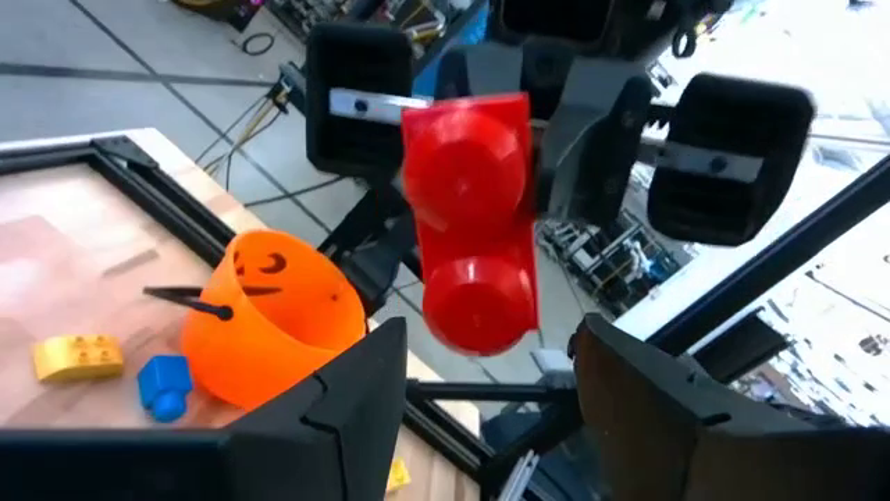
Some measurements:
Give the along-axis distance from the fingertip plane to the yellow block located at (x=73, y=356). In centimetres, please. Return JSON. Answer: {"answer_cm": 22.9}
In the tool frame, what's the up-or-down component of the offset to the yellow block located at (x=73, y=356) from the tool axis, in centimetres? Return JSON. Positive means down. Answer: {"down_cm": 15.6}
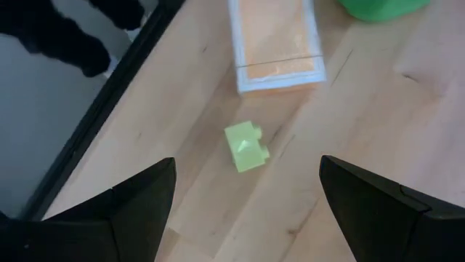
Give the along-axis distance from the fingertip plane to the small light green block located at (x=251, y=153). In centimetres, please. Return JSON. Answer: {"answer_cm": 5.0}
